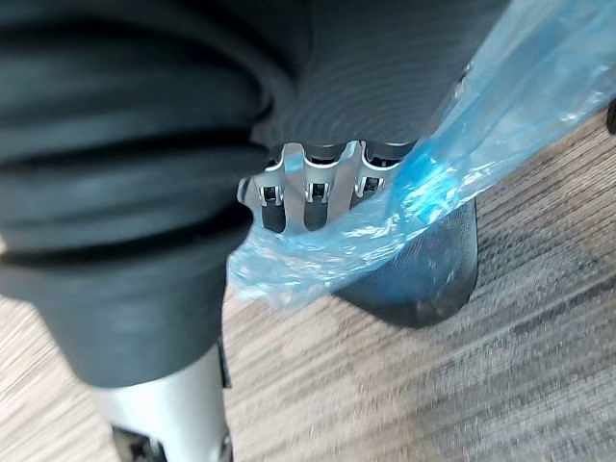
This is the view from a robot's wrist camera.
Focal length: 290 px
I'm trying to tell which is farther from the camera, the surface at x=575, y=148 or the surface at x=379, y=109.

The more distant is the surface at x=575, y=148.

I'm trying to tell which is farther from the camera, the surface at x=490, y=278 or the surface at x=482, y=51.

The more distant is the surface at x=490, y=278.

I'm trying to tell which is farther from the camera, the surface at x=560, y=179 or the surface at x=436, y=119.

The more distant is the surface at x=560, y=179.

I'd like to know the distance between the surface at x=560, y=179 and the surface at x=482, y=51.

Looks like 0.328 meters.

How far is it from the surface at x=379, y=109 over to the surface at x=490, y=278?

0.357 meters or so.

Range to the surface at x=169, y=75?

Depth: 0.049 meters.

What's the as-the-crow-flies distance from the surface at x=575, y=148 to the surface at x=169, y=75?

Just about 0.478 meters.

